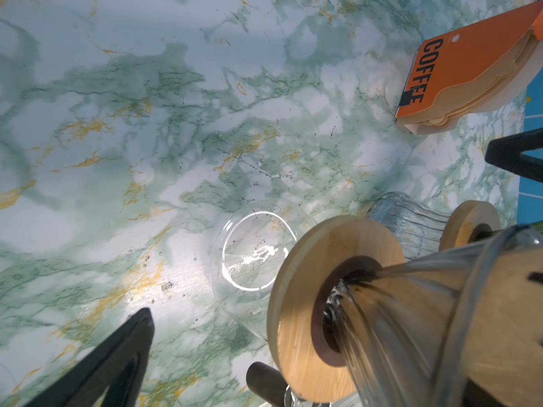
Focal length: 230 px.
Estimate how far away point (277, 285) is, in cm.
11.6
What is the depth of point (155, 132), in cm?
18.8
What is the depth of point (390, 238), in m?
0.14
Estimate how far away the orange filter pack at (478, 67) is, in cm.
26.9
